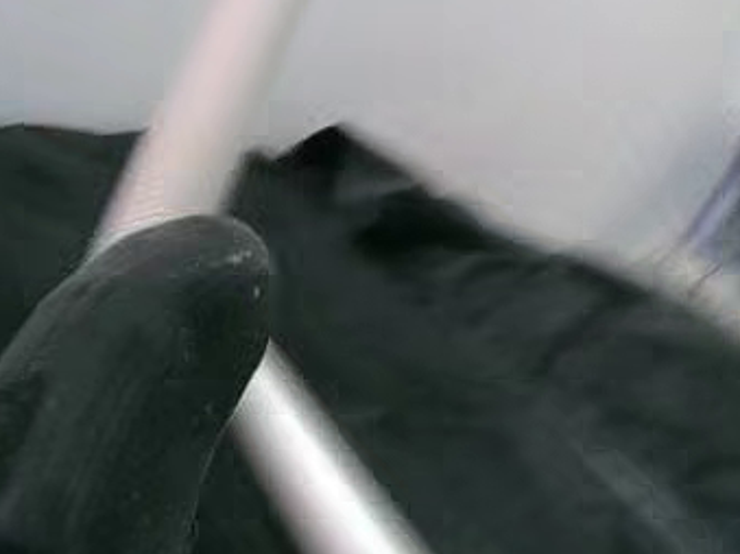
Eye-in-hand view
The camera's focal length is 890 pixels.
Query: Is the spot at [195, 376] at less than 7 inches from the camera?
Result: yes
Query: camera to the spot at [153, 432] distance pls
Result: 3 inches
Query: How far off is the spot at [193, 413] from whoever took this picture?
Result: 3 inches
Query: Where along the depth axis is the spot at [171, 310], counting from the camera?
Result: 3 inches
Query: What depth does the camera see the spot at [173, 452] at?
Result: 3 inches
